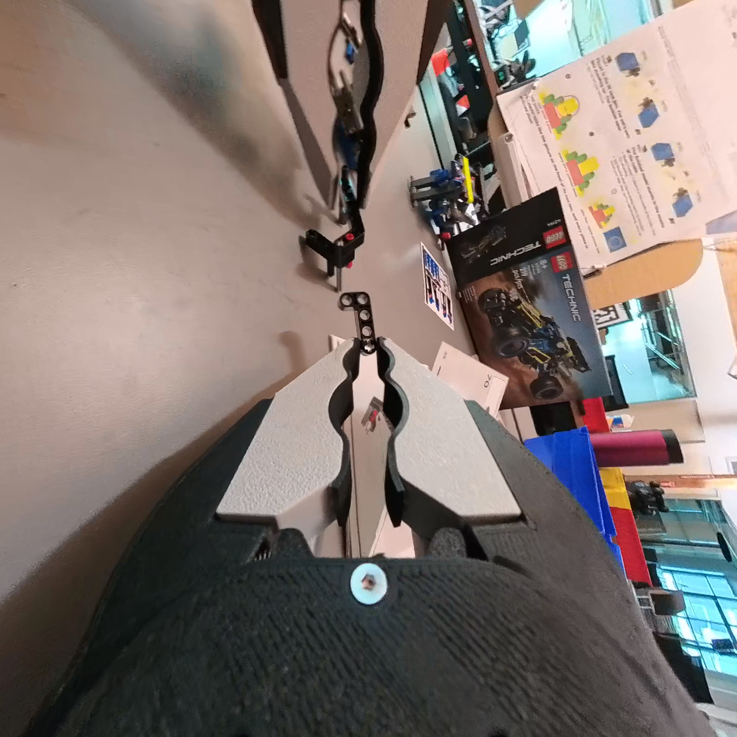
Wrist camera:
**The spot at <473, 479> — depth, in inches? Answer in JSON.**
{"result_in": 2.8}

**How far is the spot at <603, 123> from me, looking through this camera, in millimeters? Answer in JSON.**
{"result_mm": 433}

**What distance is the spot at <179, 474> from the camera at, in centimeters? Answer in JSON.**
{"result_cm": 11.0}

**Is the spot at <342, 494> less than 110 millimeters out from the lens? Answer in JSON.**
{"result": true}

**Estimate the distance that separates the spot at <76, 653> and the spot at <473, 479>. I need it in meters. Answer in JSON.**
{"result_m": 0.113}

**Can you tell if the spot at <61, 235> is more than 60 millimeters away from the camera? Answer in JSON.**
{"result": true}

